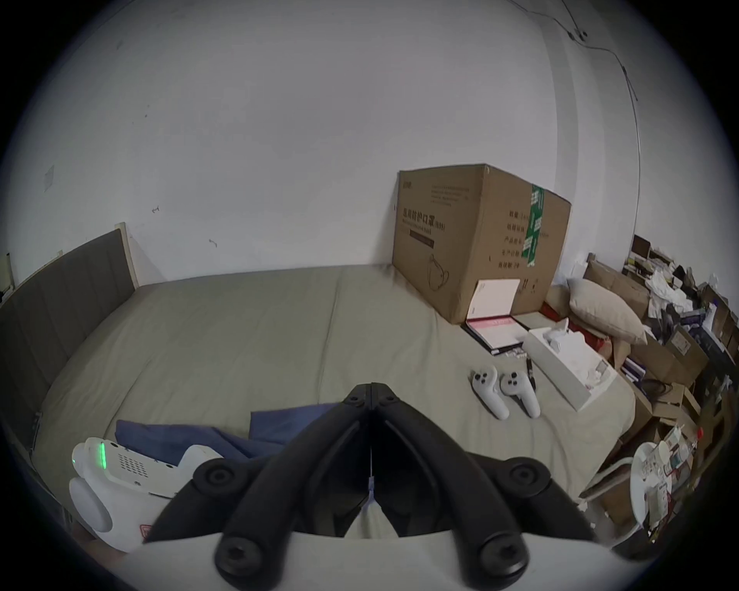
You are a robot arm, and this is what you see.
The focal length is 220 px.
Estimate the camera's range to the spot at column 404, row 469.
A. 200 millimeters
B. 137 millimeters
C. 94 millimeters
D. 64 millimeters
D
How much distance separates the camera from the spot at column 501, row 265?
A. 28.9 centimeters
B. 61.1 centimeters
B
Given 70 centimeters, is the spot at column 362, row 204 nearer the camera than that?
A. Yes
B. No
B
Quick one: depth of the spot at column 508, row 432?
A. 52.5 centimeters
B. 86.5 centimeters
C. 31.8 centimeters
C
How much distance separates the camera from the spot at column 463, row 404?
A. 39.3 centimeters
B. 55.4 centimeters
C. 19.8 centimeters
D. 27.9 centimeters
A
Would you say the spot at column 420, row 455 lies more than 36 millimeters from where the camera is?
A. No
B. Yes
B
